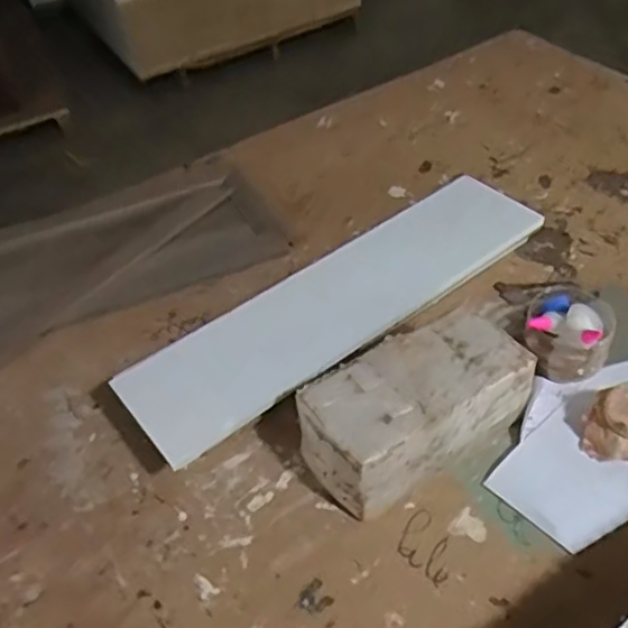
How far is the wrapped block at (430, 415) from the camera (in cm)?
67.5
